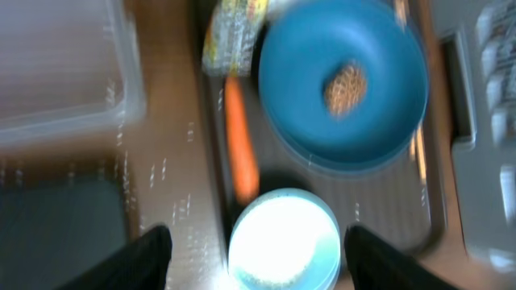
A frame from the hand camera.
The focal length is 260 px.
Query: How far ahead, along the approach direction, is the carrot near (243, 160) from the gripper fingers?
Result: That'd be 17.6 cm.
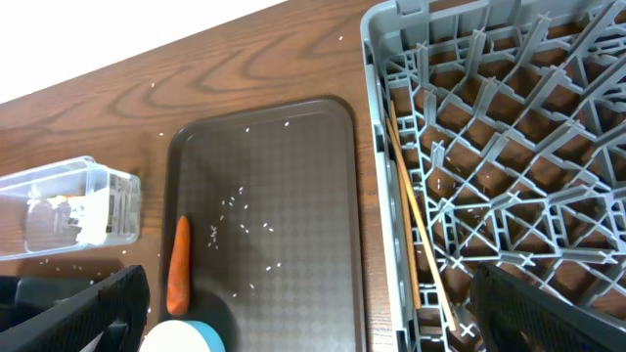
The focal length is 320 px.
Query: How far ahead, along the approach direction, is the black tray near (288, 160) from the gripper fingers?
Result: That'd be 34.0 cm.
